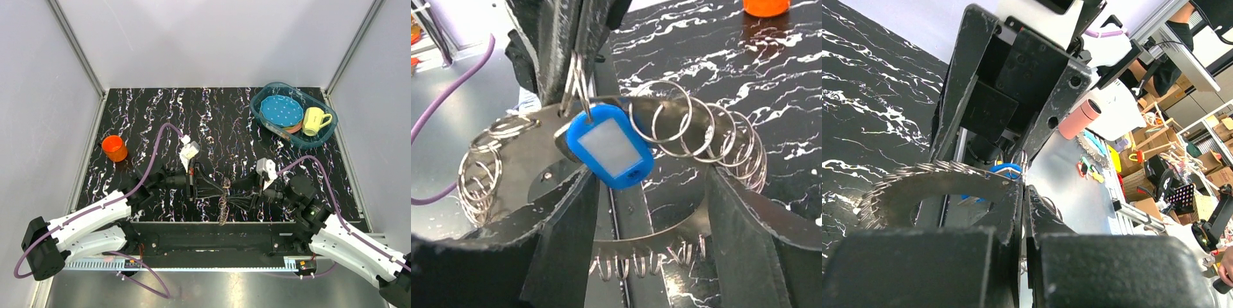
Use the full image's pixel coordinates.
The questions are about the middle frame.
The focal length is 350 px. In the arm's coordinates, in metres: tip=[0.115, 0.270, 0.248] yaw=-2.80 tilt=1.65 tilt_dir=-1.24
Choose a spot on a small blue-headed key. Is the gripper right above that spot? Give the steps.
Small blue-headed key: pixel (607, 146)
Spot straight below the gripper: (651, 169)
Offset right in the image: about -0.008 m
Offset up in the image: about -0.014 m, after correcting for the viewing angle (in raw pixels, the point is above the landing spot)
Image right, in the arm's axes = (cos(yaw), sin(yaw)) = (cos(-2.80), sin(-2.80)) = (-0.942, -0.335)
Image up, in the arm's axes = (-sin(yaw), cos(yaw)) = (0.335, -0.942)
Move = offset right * image right + offset up * image up = -0.008 * (-0.942, -0.335) + (-0.014) * (0.335, -0.942) = (0.003, 0.016) m
New position = tip + move = (0.115, 0.270) + (0.003, 0.016) = (0.118, 0.286) m
Distance to move = sqrt(0.003^2 + 0.016^2) = 0.016 m
Lined up (within 0.02 m)? 0.016 < 0.02, so yes
